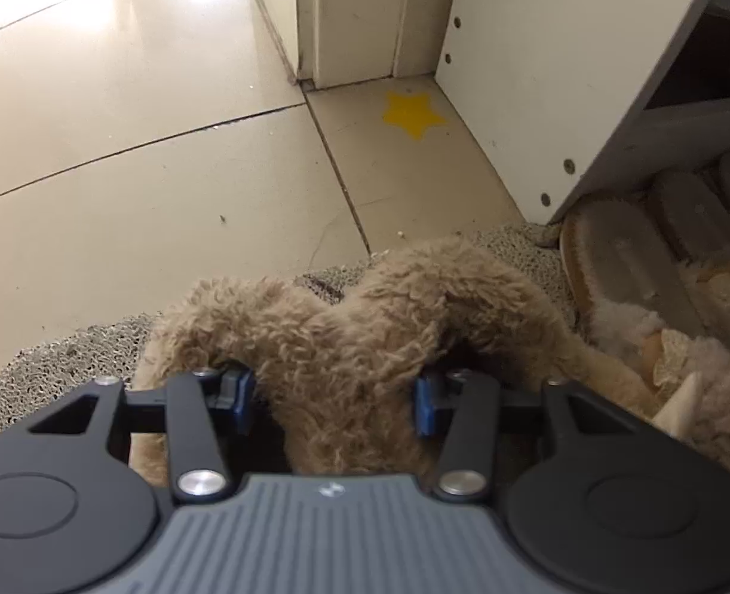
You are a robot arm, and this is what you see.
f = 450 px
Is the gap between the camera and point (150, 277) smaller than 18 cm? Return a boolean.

false

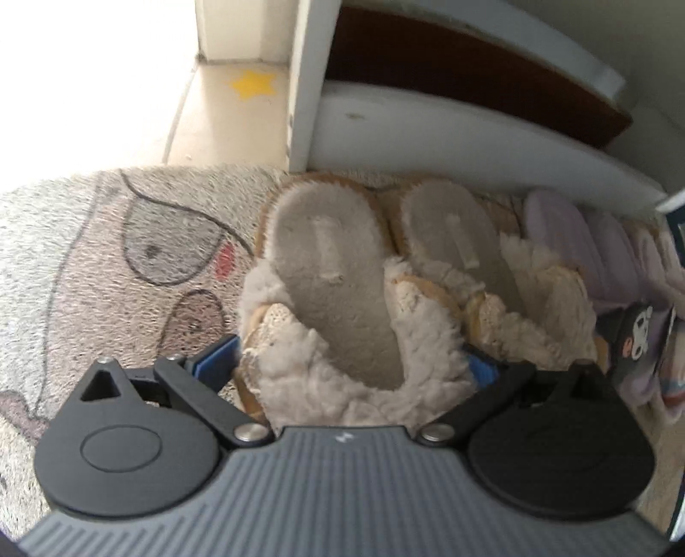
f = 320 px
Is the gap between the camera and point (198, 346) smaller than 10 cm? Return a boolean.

false

